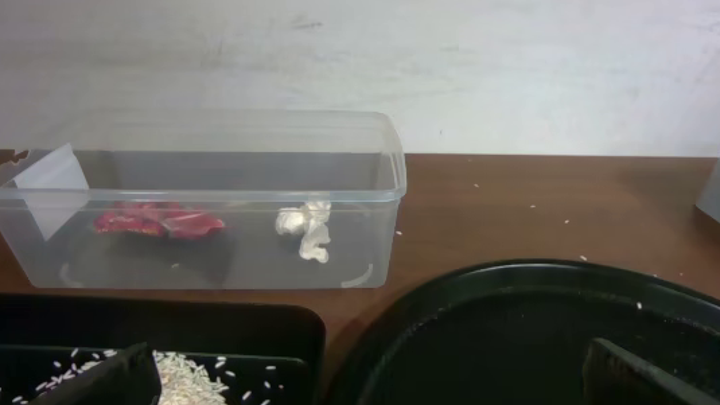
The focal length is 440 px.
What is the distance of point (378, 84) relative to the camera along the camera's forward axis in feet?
1.92

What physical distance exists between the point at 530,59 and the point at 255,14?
35.9 centimetres

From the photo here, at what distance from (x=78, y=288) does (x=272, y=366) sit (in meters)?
0.19

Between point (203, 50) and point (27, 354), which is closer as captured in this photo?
point (27, 354)

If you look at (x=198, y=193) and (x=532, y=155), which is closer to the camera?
(x=198, y=193)

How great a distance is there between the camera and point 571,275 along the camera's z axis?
371 millimetres

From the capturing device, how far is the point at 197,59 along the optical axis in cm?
56.3

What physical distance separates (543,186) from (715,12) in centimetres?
32.0

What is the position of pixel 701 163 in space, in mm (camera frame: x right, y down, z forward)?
(512, -59, 633)

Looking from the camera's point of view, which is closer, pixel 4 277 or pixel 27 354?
pixel 27 354

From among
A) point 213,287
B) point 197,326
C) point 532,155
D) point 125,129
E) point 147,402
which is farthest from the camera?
point 532,155

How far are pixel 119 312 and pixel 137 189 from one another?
9.00 inches

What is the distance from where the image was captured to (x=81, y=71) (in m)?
0.56

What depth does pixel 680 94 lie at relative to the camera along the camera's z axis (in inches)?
23.79

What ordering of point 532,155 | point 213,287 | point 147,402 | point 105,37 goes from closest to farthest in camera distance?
point 147,402
point 213,287
point 105,37
point 532,155

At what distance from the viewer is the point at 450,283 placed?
0.35 metres

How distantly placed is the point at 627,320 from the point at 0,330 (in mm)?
464

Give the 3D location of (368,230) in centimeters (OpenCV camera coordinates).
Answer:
(0.6, 2.1, 32.0)

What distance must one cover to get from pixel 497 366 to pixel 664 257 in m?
0.25

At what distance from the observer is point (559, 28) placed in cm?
55.8

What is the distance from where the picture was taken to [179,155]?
1.564 ft

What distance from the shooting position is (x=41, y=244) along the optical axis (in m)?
0.33

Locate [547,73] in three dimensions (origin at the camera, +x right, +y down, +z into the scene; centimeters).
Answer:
(25.3, -17.5, 58.5)
